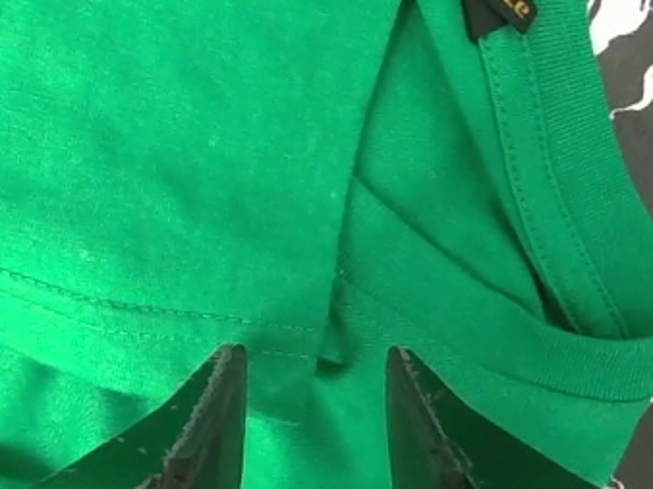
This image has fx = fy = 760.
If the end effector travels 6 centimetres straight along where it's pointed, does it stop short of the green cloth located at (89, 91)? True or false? false
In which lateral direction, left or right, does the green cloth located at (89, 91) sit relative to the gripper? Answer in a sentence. The green cloth located at (89, 91) is positioned to the gripper's left.
